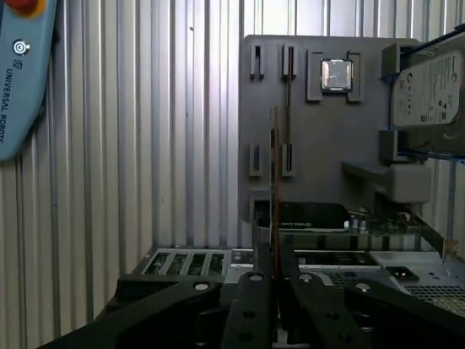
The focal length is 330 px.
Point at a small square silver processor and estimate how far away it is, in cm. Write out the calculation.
Pixel: (336, 69)
Edge pixels: (337, 59), (337, 90)
Apparent size = 90 - 59 = 31 px
Real size: about 3.4 cm
Distance = focal length * real size / apparent size = 330 * 3.4 / 31 = 36.2 cm
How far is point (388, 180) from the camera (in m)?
0.260
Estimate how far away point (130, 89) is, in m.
0.383
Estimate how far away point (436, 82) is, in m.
0.292
